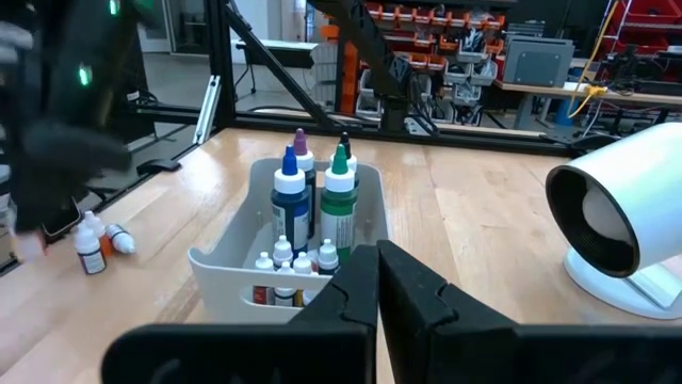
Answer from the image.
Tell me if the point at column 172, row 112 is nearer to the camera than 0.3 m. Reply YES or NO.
NO
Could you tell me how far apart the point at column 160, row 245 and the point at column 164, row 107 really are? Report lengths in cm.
52.2 cm
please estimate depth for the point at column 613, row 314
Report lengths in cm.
31.1 cm
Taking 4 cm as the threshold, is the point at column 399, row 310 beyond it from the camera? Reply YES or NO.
YES
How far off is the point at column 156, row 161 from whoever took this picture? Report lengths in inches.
21.5 in
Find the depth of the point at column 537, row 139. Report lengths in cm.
72.3 cm
